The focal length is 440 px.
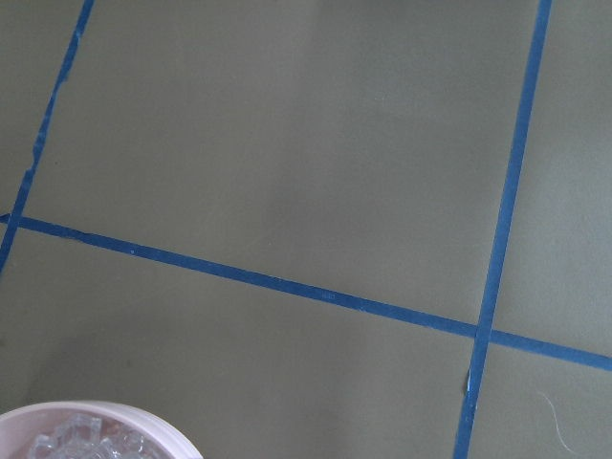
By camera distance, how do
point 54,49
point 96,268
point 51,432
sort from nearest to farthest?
point 51,432, point 96,268, point 54,49

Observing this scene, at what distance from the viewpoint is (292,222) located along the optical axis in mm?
360

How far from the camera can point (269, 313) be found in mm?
351

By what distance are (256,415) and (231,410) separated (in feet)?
0.065

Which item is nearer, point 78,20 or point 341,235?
point 341,235

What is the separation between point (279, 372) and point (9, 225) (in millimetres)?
266

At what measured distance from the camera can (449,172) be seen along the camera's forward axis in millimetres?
355

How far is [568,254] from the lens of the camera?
338mm

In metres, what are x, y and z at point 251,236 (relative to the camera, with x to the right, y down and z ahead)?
(-0.045, 0.007, 0.362)

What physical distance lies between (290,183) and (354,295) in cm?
10.5

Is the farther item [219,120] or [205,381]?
[219,120]

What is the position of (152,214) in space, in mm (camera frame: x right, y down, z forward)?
(-130, -11, 372)

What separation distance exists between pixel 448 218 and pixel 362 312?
10.0cm

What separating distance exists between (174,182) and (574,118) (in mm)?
330

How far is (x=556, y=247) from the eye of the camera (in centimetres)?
33.9

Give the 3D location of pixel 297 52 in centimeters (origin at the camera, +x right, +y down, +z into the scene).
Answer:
(-0.8, -15.2, 38.2)

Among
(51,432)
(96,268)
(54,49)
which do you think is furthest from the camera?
(54,49)

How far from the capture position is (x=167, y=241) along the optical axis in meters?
0.367

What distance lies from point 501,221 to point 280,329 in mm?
193

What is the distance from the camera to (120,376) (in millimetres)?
354

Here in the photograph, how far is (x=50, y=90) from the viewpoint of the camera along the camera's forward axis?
1.308ft

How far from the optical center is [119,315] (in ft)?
1.188

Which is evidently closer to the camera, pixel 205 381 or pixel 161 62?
pixel 205 381
